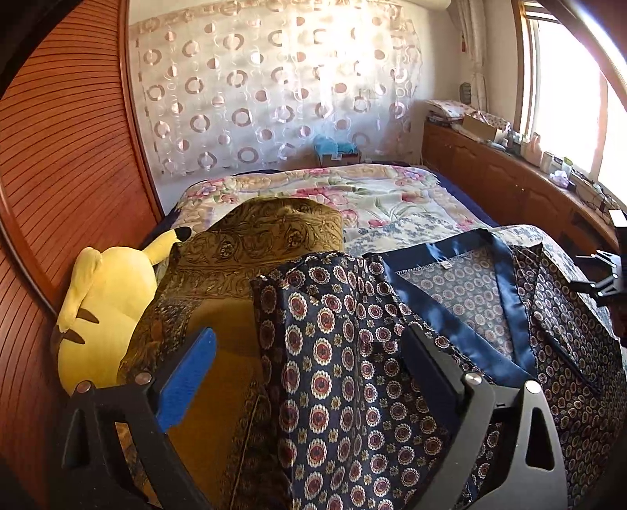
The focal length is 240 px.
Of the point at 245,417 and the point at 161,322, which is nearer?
the point at 245,417

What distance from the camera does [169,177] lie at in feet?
5.494

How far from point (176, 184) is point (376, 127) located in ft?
5.639

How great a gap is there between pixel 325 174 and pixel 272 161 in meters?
0.794

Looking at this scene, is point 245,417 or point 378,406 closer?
point 245,417

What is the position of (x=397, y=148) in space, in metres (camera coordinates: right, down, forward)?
(0.796, -1.017, 1.868)

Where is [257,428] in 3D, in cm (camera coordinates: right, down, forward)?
(-2.8, 9.3, 11.2)

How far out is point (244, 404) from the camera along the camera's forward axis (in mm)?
123

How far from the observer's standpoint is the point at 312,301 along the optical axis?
142 mm

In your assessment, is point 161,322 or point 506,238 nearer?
point 161,322

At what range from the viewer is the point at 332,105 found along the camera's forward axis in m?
1.585

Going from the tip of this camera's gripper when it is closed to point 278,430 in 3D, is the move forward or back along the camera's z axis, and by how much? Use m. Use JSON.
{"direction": "back", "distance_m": 0.033}

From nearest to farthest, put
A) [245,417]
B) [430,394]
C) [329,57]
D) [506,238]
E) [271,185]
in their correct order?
[430,394], [245,417], [506,238], [271,185], [329,57]

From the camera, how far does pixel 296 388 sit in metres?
0.110

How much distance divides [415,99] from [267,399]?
2.289 m

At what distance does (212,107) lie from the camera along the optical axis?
4.639 ft

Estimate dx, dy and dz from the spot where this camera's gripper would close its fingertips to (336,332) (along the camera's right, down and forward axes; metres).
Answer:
(0.019, 0.008, 0.016)

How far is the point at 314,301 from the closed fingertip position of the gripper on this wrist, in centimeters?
1.8

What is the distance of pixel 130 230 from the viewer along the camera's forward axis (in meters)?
0.701

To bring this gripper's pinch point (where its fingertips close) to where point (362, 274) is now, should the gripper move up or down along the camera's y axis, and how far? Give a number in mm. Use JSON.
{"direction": "up", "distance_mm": 25}

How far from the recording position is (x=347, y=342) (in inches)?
5.95

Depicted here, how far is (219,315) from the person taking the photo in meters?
0.164

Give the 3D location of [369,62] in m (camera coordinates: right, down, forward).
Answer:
(0.481, -1.554, 1.344)

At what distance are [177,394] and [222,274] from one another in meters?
0.147

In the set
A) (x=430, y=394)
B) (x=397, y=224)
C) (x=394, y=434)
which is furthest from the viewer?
(x=397, y=224)

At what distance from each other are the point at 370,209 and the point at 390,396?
33.95 inches

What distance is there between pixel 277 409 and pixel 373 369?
104 mm
